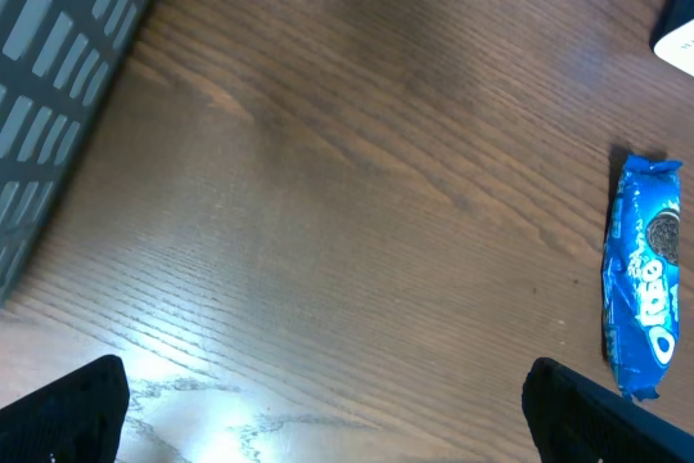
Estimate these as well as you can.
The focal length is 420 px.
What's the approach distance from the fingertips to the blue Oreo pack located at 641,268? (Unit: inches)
It's 8 in.
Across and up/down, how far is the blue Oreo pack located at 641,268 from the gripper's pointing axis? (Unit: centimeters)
Move the gripper 26 cm to the right and 10 cm down.
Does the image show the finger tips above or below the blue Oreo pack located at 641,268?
In the image, the finger tips are below the blue Oreo pack located at 641,268.
